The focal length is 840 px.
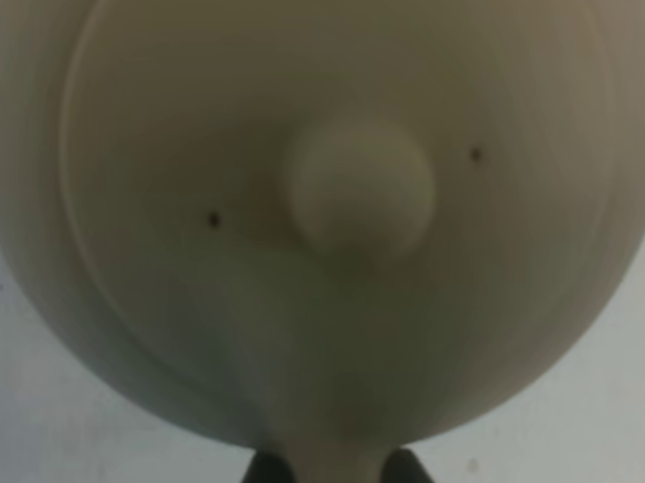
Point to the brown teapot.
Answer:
[353,177]

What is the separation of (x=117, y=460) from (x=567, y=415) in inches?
3.60

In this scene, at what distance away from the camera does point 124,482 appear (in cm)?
16.8

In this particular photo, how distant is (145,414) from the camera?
164 mm

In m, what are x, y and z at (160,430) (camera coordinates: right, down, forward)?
(-0.032, 0.037, 0.166)

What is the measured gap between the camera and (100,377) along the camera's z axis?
15.5 cm

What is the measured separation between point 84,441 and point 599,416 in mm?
104

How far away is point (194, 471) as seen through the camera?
169 millimetres

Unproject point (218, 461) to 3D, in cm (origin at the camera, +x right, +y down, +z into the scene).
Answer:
(-2.1, 4.4, 16.9)

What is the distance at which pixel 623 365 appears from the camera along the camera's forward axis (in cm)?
17.1

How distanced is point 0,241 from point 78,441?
4.3cm

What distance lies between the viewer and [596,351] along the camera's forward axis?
17.0 cm

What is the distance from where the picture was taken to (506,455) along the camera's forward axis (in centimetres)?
17.5

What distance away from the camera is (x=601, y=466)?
17.7 centimetres

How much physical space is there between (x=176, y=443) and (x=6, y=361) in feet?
0.118
